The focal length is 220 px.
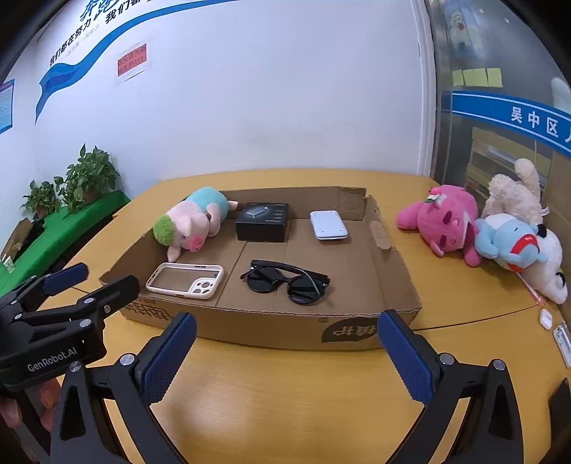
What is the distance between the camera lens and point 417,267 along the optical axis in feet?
1.201

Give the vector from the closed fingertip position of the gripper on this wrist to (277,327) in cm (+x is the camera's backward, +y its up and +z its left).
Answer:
(-9.5, -4.9, 1.0)

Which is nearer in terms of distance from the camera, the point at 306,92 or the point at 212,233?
the point at 212,233

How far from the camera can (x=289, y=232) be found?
0.479 metres

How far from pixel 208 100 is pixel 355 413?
110.0cm

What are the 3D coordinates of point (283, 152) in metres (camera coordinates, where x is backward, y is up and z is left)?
(-0.890, 0.415, 0.008)

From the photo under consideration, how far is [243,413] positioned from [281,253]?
11.41 inches

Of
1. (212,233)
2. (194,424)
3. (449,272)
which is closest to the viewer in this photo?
(194,424)

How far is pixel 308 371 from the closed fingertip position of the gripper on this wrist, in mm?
157

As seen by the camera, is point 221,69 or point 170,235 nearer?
point 170,235

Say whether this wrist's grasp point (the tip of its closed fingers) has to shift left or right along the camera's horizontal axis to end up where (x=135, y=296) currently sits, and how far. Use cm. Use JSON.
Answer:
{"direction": "left", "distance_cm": 10.8}

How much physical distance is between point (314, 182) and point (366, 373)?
2.148 feet

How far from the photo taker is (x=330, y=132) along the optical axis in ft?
2.672

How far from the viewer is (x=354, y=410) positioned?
0.186 metres

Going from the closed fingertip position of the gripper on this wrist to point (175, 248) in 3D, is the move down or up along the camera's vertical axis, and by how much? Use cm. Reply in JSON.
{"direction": "up", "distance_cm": 3.5}

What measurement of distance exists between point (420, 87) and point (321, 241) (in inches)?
33.91

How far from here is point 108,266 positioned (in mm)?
426

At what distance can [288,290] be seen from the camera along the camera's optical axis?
0.333 m

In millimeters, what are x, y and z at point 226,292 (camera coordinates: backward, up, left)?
(-345, -72, 97)

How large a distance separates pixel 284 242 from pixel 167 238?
0.233 m

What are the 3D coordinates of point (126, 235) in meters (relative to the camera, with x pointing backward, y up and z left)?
(-0.545, 0.038, 0.487)

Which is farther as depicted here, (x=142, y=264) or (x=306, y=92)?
(x=306, y=92)

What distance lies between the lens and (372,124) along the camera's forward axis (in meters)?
0.765

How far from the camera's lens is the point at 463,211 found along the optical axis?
13.50 inches

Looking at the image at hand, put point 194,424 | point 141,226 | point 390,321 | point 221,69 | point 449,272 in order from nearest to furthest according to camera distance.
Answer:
point 390,321, point 194,424, point 449,272, point 141,226, point 221,69

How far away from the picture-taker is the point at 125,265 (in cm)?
31.0

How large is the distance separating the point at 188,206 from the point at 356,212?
1.227 ft
